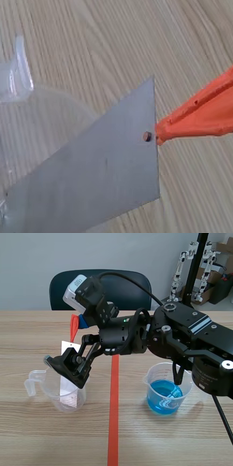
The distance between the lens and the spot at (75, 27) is 32.6 cm.
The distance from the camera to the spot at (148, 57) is 31.8 cm.
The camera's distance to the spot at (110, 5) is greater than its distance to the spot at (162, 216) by 7.4 cm.
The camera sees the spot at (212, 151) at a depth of 28.7 cm.
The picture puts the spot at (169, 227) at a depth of 26.2 cm.
